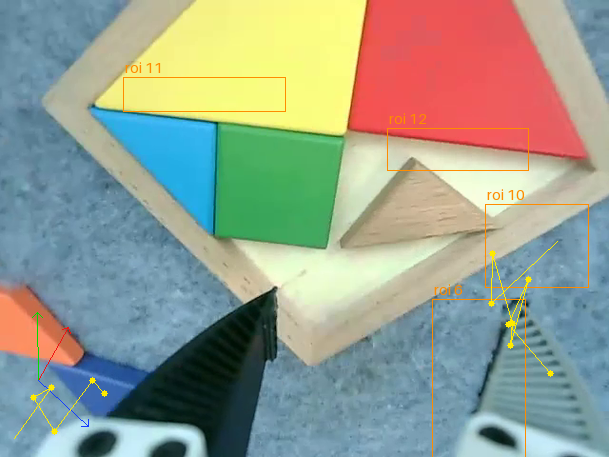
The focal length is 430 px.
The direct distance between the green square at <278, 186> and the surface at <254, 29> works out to 4.1 cm.
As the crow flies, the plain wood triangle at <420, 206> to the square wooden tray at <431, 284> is 2.8 cm.
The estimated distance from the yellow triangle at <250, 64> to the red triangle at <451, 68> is 5.0 cm.
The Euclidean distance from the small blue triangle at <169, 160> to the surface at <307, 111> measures 4.2 cm.
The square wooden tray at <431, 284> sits 13.8 cm from the camera.
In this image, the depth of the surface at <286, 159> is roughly 12.1 cm.
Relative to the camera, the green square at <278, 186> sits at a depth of 12.5 cm.
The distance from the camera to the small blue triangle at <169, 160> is 12.3 cm.
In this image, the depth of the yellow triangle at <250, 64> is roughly 11.0 cm.
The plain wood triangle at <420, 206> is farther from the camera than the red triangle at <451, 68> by 2.0 cm.
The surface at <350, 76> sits 10.9 cm from the camera.
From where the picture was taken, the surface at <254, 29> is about 10.6 cm away.
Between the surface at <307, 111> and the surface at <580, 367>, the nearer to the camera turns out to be the surface at <307, 111>.
